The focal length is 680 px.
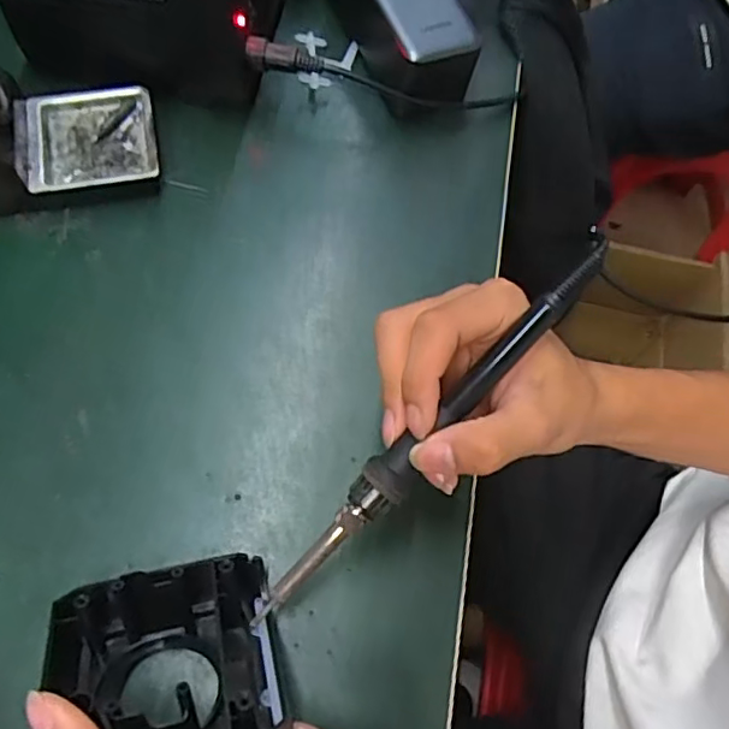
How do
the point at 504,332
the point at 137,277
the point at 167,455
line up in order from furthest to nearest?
1. the point at 137,277
2. the point at 167,455
3. the point at 504,332

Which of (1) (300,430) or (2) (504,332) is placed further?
(1) (300,430)

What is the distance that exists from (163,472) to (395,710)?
0.516 ft

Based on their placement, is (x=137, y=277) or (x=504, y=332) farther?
(x=137, y=277)

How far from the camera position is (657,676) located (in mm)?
400

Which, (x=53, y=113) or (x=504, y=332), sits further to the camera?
(x=53, y=113)

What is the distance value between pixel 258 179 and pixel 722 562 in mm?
363

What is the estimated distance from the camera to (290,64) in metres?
0.407

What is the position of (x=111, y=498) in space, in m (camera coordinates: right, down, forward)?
(-0.125, 0.066, 0.333)

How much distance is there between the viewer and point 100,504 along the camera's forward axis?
1.087 feet

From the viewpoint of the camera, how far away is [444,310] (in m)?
0.279

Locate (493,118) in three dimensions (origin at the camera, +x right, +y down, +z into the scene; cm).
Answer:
(8.4, -16.0, 43.9)

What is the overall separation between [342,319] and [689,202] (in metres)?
1.196

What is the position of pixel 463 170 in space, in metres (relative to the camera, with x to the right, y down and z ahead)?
(0.063, -0.123, 0.429)

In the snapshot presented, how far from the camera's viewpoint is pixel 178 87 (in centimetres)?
42.0

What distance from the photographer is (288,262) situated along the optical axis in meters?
0.392

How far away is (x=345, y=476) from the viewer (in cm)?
34.5

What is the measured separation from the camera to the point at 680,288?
81.3cm

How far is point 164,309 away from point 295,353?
0.076 meters

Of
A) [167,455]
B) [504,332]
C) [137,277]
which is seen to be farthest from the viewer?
[137,277]

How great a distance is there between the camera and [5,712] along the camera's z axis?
297mm

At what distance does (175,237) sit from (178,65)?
108 mm

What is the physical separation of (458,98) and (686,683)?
0.384 metres
